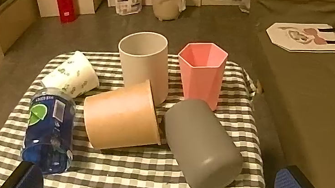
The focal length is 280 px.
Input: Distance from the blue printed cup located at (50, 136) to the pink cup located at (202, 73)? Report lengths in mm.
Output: They're about 211 millimetres apart.
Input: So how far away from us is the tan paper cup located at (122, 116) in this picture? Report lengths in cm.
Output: The depth is 33.1 centimetres.
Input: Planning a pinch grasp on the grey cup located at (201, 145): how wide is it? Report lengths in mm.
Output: It measures about 66 millimetres.
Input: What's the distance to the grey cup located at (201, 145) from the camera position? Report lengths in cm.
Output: It's 29.8 centimetres away.
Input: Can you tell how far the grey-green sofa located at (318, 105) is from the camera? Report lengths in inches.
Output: The grey-green sofa located at (318, 105) sits about 28.4 inches away.
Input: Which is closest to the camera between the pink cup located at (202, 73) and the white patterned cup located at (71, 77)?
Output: The pink cup is closer to the camera.
